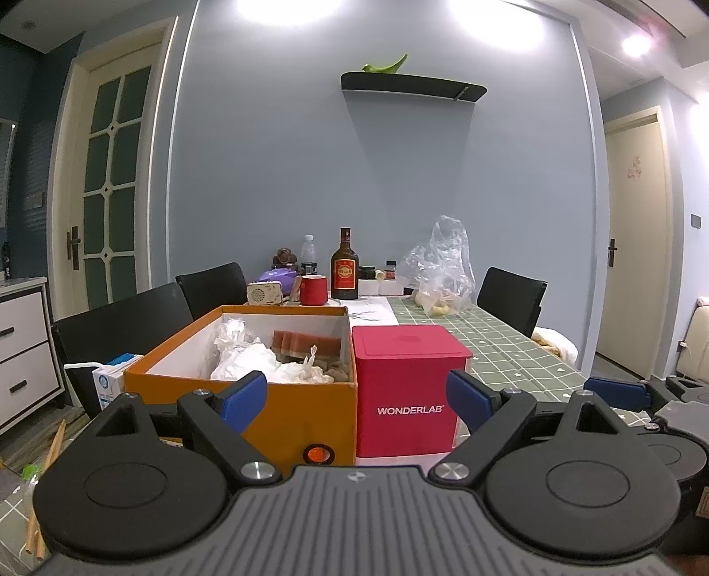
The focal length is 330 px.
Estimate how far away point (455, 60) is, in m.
1.175
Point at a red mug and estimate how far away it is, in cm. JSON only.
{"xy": [313, 290], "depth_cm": 104.8}
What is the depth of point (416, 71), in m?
1.188
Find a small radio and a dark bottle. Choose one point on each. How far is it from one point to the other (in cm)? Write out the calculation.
Small radio: at (266, 293), depth ≈ 104.0 cm
Dark bottle: at (344, 266), depth ≈ 115.1 cm
Difference in the image plane ≈ 26.6 cm
Depth difference = 115.1 - 104.0 = 11.1 cm
Total distance = sqrt(difference in the image plane^2 + depth difference^2) = sqrt(26.6^2 + 11.1^2) = 28.8 cm
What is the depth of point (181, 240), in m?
1.294
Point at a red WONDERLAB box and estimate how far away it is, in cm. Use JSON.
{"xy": [410, 390], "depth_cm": 31.3}
